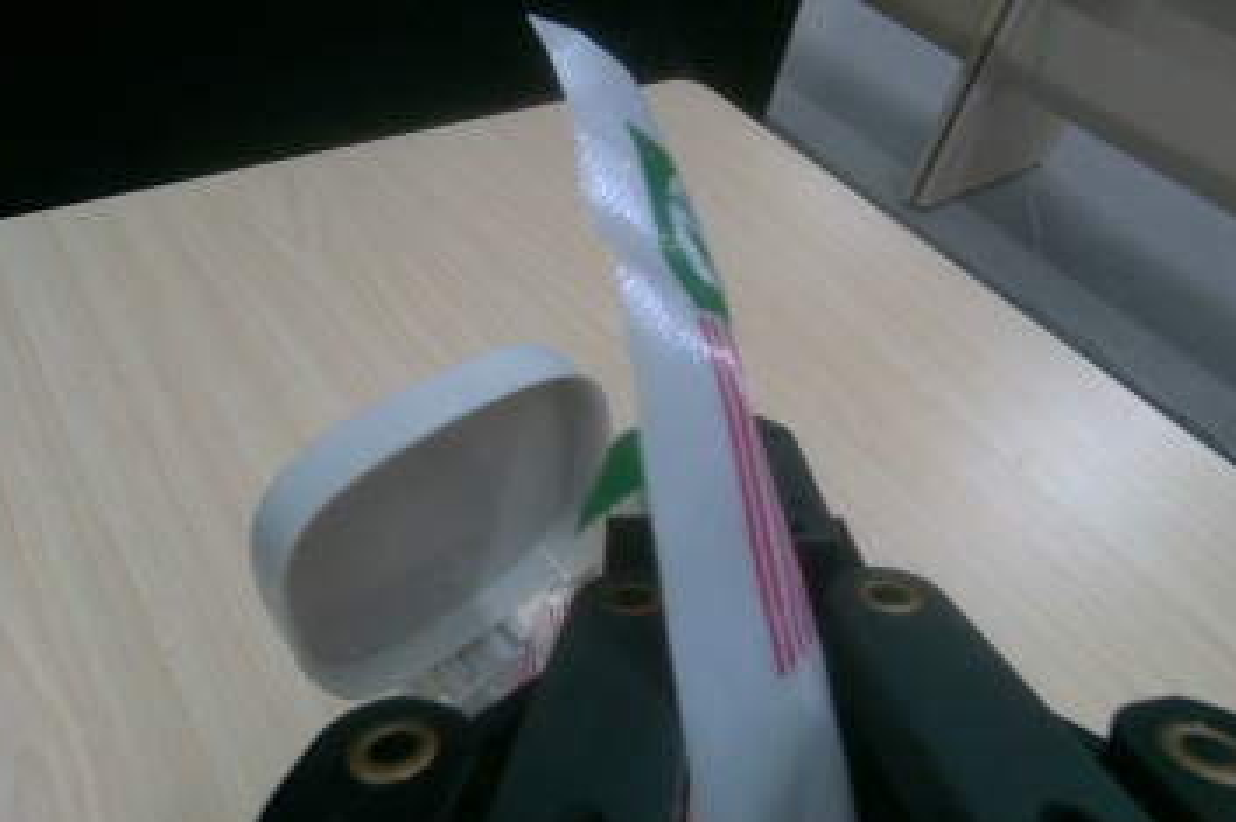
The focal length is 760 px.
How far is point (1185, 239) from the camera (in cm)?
205.4
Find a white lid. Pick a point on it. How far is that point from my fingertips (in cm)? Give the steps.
Where the fingertips would meet: at (703, 464), depth ≈ 11.2 cm
White lid: at (414, 519), depth ≈ 14.0 cm
Forward = object depth - fingertip depth = 14.0 - 11.2 = 2.8 cm
Right of the fingertips ≈ -5.1 cm
Down from the fingertips ≈ 1.2 cm
Total distance = √(forward² + right² + down²) = √(2.8² + (-5.1)² + 1.2²) = 5.9 cm
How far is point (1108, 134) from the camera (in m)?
1.531
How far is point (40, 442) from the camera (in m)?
0.311
